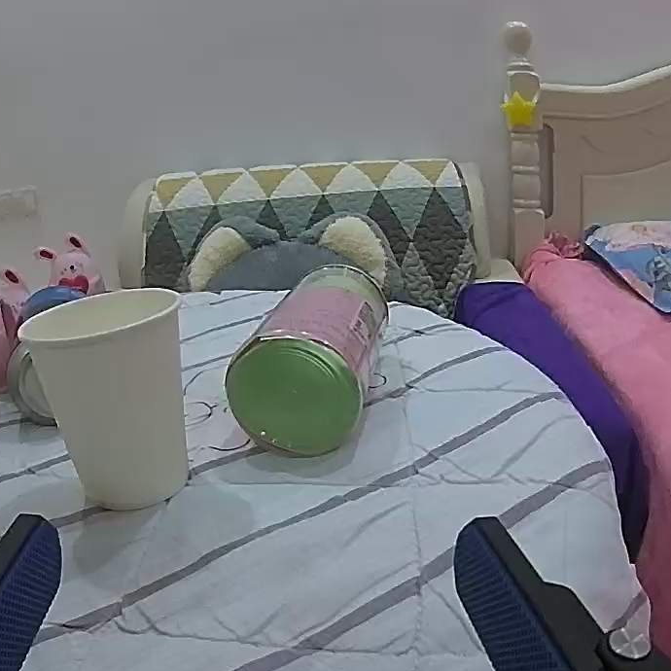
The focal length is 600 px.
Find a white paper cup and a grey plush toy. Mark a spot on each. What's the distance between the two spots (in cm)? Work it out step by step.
White paper cup: pixel (106, 353), depth ~ 23.2 cm
Grey plush toy: pixel (241, 252), depth ~ 108.6 cm
Offset across the image ~ 20.8 cm
Depth offset = 108.6 - 23.2 = 85.4 cm
Distance = sqrt(offset across the image**2 + depth offset**2) = sqrt(20.8**2 + 85.4**2) = 87.9 cm
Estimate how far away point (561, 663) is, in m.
0.068
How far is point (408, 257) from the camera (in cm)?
109.1
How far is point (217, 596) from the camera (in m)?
0.204
